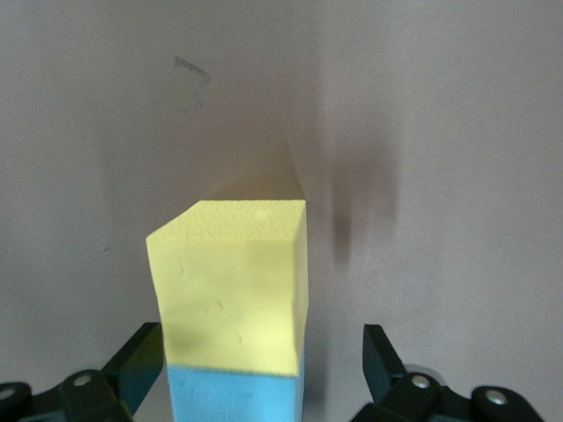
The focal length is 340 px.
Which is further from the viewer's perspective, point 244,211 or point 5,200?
point 5,200

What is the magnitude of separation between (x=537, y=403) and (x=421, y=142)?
0.171 meters

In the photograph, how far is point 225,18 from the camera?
0.530 ft

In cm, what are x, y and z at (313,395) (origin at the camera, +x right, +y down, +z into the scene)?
(1.9, 11.7, 22.0)

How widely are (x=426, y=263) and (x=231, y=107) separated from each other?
132mm

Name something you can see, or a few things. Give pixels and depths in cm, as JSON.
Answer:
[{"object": "yellow block", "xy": [233, 291], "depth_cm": 13.6}]

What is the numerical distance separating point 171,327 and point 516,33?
19.6 centimetres

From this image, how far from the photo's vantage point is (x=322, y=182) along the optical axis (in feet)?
0.586

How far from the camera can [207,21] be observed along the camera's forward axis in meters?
0.163

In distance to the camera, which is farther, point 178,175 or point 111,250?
point 111,250

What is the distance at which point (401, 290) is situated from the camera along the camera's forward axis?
0.190 m

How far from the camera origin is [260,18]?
16.0 cm

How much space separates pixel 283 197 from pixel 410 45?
0.308ft

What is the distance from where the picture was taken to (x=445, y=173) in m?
0.169

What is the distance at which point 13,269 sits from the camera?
0.736 feet

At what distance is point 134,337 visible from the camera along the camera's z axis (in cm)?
13.4

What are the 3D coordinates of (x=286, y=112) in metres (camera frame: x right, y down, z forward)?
(0.001, -0.051, 0.171)

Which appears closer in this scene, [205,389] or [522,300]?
[205,389]
